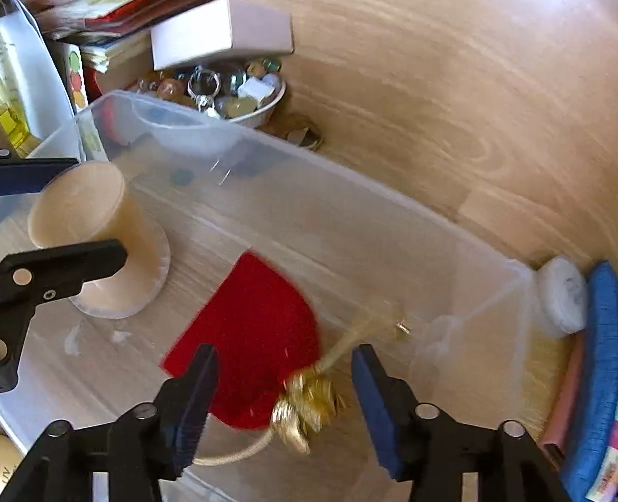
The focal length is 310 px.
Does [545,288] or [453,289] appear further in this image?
[545,288]

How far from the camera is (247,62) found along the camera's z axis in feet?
0.60

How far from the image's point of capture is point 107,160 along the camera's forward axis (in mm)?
207

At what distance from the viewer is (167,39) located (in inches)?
5.91

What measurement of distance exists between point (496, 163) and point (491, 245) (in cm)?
7.1

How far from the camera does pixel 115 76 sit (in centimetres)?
16.0

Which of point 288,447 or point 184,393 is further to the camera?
point 288,447

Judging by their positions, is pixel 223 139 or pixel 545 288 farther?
pixel 545 288

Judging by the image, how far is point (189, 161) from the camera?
0.18 metres

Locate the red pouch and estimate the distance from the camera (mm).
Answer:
[247,334], 141 mm

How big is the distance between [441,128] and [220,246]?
6.79 inches

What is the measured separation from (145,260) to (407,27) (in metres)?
0.21

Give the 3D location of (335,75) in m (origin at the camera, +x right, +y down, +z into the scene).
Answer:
(0.022, -0.131, 0.202)

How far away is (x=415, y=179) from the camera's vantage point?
23.6 cm

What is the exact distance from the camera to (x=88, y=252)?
0.09m

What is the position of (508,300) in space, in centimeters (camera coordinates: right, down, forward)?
(9.1, 2.0, 11.8)

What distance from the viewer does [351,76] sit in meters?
0.20

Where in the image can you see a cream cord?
(232,456)

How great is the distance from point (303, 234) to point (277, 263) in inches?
1.00
